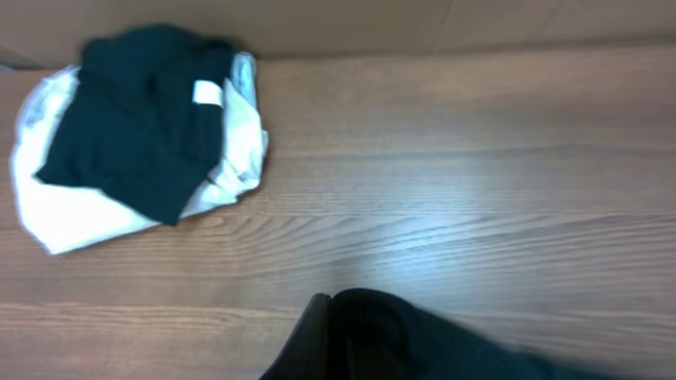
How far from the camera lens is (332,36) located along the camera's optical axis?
485 millimetres

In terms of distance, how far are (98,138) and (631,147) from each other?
2.273 feet

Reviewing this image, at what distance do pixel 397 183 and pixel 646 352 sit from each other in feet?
1.18

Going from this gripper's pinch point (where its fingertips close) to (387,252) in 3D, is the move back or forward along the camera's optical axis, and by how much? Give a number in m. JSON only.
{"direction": "forward", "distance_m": 0.362}

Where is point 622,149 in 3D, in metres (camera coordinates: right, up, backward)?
(0.391, 0.058, -0.469)

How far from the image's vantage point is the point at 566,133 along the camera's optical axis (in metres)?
0.48

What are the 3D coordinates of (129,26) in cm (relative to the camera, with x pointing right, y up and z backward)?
(-28.7, 22.4, -46.4)

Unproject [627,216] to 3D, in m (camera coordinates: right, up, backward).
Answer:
(0.380, -0.034, -0.447)

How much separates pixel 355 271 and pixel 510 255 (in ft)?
0.67

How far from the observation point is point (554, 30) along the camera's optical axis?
0.47 metres

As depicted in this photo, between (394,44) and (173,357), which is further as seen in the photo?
(394,44)

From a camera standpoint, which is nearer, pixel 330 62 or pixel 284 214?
pixel 284 214

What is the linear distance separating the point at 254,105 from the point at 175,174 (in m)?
0.16

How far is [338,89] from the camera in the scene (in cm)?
52.2

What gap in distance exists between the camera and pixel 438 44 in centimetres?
50.7

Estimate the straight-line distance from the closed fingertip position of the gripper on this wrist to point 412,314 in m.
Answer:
0.37

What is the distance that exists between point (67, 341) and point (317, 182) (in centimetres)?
40.1

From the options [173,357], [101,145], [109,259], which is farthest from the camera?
[109,259]

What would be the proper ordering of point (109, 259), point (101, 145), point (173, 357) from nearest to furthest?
point (101, 145), point (173, 357), point (109, 259)

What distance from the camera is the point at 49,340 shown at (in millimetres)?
461

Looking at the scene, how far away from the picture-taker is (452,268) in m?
0.45

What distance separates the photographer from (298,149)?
50.2 centimetres

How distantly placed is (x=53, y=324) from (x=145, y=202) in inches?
9.87

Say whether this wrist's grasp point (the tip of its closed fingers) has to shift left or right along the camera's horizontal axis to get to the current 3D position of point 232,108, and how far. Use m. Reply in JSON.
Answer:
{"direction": "left", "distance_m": 0.134}

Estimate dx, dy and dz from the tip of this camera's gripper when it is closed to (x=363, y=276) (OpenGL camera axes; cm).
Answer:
(3.3, -7.8, -35.7)

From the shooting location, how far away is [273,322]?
0.45 m
